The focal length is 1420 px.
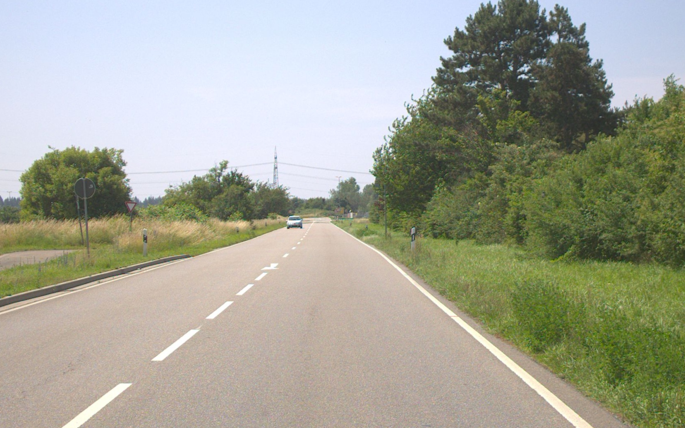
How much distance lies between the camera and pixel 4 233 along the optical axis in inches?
2780

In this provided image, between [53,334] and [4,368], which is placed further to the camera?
[53,334]

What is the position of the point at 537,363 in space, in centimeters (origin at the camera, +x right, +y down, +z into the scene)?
(195, 149, 1417)

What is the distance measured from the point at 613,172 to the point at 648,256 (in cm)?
287

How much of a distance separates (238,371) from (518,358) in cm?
298

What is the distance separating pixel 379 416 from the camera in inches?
417

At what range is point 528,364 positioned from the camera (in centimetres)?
1415

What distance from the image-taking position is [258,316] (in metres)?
20.9

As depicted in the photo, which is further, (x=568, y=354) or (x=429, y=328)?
(x=429, y=328)

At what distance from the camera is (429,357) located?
1495 centimetres

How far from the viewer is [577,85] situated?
71.1 metres

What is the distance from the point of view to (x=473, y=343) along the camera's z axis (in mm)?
16384

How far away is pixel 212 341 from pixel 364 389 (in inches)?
199

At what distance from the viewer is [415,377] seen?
517 inches

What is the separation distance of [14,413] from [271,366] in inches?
140

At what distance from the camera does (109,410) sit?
11030mm

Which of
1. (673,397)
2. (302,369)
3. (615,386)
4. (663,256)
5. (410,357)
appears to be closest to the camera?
(673,397)

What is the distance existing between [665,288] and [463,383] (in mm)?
12139

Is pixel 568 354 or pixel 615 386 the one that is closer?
pixel 615 386

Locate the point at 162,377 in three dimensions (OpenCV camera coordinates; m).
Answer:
(-1.68, 1.52, 13.23)

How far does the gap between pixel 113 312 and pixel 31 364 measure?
24.6ft

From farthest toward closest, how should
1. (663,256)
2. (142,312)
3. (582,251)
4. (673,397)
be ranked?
(582,251) → (663,256) → (142,312) → (673,397)

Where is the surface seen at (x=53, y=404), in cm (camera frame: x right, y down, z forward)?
(-235, 154, 1154)
